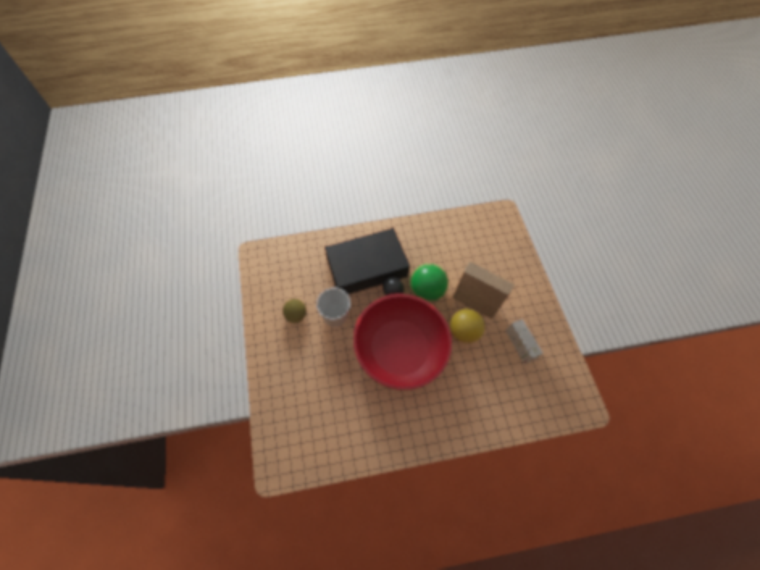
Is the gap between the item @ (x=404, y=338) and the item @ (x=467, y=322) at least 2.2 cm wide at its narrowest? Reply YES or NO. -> NO
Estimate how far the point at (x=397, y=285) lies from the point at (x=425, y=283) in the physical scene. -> 5.0 cm
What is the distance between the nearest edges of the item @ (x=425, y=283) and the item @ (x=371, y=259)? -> 0.9 cm
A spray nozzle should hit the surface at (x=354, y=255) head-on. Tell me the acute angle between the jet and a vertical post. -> 0 degrees
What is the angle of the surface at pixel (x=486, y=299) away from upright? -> 0 degrees
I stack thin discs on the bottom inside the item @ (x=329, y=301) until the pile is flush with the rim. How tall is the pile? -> 5.5 cm
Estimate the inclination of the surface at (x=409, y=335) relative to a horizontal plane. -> 0 degrees
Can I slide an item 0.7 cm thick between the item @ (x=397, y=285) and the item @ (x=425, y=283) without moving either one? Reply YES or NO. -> YES
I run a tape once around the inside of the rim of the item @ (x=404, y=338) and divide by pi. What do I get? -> 15.1 cm
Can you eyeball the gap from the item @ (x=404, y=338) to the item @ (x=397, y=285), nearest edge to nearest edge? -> 0.9 cm
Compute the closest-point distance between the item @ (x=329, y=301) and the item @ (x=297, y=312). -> 2.3 cm
